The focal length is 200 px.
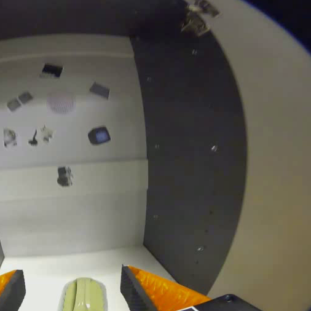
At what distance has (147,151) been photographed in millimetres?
450

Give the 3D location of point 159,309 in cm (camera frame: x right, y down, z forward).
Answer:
(1.3, 9.0, 8.0)

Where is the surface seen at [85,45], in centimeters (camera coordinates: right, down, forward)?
(-12.9, -31.7, 40.8)

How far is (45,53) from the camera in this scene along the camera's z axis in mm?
362

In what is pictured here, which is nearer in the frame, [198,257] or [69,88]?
[198,257]

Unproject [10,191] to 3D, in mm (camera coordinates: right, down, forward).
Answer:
(-274, 73, 308)

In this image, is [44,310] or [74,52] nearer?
[44,310]

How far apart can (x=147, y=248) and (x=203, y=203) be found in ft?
0.790

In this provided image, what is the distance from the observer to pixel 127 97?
1.454 ft

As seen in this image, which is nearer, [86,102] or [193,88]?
[193,88]

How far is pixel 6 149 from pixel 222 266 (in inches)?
17.18

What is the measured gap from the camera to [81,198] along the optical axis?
379 millimetres

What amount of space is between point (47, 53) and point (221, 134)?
15.86 inches

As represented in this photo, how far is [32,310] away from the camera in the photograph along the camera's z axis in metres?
0.168

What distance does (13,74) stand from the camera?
0.325 metres

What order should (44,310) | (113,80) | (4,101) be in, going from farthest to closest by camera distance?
1. (113,80)
2. (4,101)
3. (44,310)

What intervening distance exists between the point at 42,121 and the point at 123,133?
0.172 m

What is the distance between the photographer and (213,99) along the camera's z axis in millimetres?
259

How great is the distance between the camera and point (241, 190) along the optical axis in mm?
224

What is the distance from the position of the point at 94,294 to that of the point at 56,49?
55.7 centimetres

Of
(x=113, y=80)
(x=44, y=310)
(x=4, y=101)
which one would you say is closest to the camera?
(x=44, y=310)

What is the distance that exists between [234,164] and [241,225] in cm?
8.2

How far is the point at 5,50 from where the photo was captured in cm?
31.2
